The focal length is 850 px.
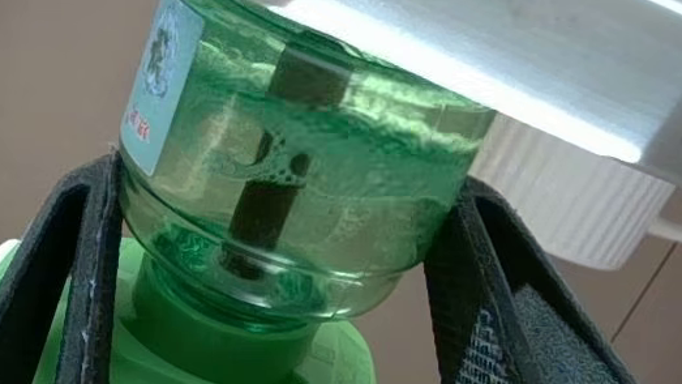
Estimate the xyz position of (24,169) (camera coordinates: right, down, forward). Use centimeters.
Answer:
(-14.7, -1.1, 37.8)

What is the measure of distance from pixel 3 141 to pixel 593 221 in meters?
0.250

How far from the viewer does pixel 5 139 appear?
37.0 centimetres

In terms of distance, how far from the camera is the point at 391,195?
0.104 meters

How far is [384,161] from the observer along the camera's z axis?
0.101 meters

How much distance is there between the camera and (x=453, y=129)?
103 mm

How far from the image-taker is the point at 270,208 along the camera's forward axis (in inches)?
4.01

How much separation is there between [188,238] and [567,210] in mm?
235

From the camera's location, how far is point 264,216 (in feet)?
0.337

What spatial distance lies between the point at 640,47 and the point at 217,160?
1.81 inches

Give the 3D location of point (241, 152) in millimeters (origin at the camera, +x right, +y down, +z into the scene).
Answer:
(-12, -5, 99)

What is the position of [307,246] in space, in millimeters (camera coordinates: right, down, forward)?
(-5, 7, 105)

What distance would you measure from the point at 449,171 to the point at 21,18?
0.950ft

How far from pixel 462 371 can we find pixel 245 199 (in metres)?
0.035

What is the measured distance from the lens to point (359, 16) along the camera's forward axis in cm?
8.3

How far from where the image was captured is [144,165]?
10.7 centimetres

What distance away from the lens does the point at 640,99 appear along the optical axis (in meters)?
0.088
